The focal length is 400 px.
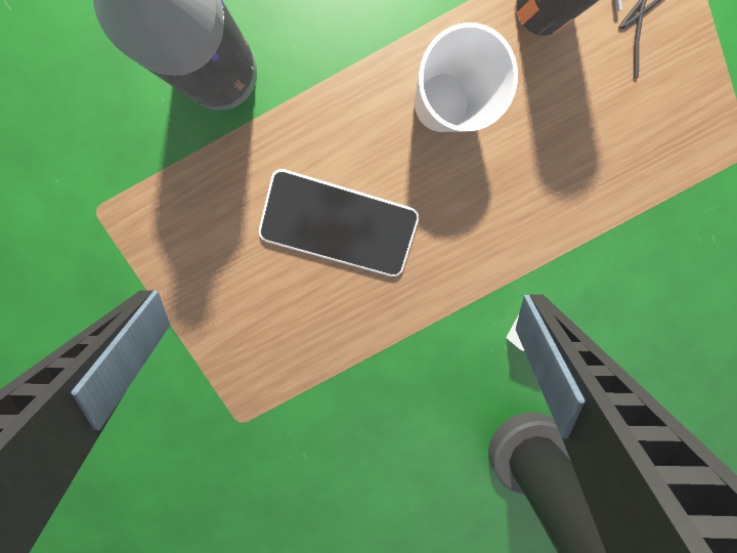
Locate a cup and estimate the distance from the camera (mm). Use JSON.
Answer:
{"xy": [465, 79], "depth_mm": 357}

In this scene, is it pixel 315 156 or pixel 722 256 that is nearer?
pixel 315 156

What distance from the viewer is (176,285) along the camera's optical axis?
15.17 inches

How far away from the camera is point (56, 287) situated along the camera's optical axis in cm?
37.8

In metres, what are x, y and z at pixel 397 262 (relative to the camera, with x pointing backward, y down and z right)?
(-0.389, -0.013, 0.028)

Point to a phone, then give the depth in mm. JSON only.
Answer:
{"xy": [337, 223], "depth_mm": 377}

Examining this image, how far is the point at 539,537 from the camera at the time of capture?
0.475m

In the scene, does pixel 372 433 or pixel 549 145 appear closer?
pixel 549 145

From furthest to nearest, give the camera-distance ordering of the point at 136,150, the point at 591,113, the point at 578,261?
the point at 578,261, the point at 591,113, the point at 136,150

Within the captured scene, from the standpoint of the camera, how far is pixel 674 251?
417 millimetres

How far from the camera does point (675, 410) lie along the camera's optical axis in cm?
45.5

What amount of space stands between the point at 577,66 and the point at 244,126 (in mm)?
315

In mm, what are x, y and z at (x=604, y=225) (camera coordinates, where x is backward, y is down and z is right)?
(-406, -52, 240)

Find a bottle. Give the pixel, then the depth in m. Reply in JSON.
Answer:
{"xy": [184, 46], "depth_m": 0.232}

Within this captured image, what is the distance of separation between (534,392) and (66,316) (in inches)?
19.09

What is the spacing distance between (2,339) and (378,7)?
0.469 metres

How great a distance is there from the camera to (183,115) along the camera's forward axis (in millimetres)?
357

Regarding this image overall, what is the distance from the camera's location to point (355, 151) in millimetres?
373

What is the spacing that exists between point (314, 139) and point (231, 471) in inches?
13.98

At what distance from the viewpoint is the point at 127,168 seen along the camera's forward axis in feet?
1.188
